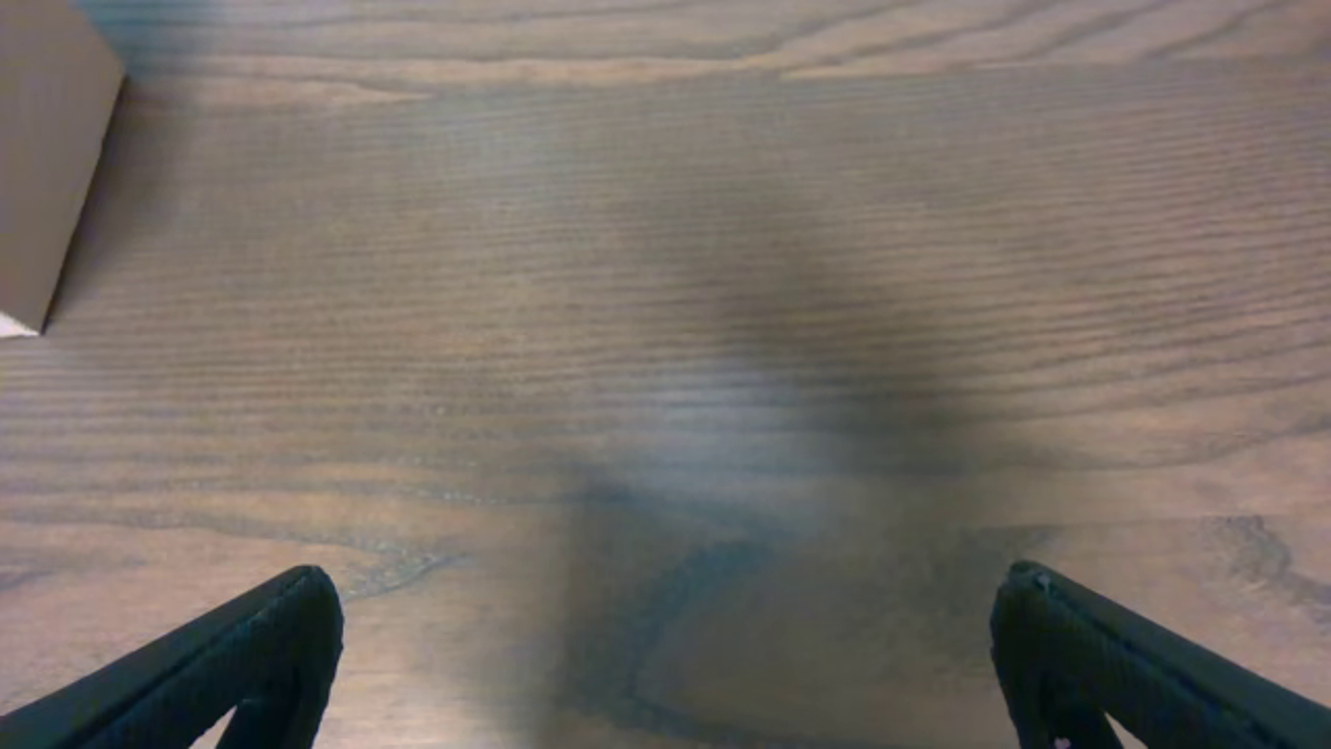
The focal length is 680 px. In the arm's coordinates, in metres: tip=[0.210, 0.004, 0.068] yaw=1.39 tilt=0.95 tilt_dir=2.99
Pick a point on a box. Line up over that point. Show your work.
Box: pixel (63, 71)
Going straight down, the gripper lands at: (672, 677)
Gap right in the picture ~ -0.221 m
Gap up in the picture ~ 0.198 m
Picture right, in the arm's axes = (cos(yaw), sin(yaw)) = (cos(1.39), sin(1.39)) = (0.180, 0.984)
Picture up, in the arm's axes = (-sin(yaw), cos(yaw)) = (-0.984, 0.180)
Move = gap right * picture right + gap up * picture up = -0.221 * (0.180, 0.984) + 0.198 * (-0.984, 0.180) = (-0.235, -0.182) m
New position = tip + move = (0.210, 0.004) + (-0.235, -0.182) = (-0.025, -0.178) m
Length of the move = sqrt((-0.235)**2 + (-0.182)**2) = 0.297 m
Already lined up (within 0.02 m)? 0.297 >= 0.02, so no
